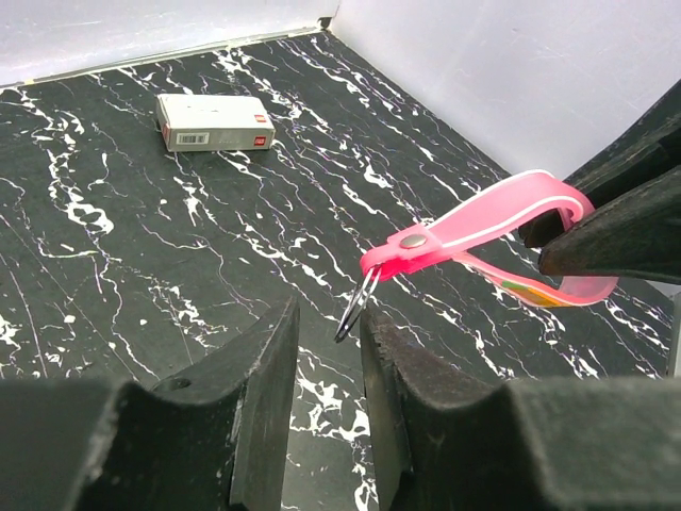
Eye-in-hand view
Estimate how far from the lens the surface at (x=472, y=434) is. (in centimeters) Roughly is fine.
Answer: 4cm
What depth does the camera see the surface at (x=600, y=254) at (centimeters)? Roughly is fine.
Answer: 13cm
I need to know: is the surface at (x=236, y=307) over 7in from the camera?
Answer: yes
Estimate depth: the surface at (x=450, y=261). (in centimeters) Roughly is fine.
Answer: 48cm
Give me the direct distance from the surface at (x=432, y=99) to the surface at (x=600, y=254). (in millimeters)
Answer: 638mm
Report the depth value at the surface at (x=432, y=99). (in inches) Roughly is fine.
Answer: 28in
